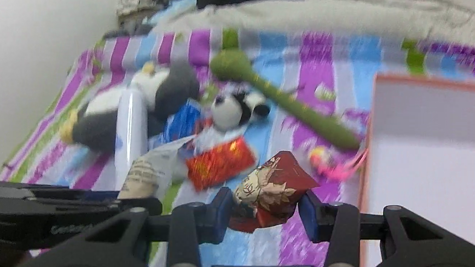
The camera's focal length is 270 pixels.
Is the red packet at (223,162)'s width under 2.3 cm? Write 1 for yes and 0 for no.

0

Longest side of the red packet at (223,162) — how long? Give it in cm. Tell me briefly.

Maybe 10.6 cm.

Give me the range from the camera to the box. Give it in cm. Tell me briefly.

About 35.6 cm from the camera.

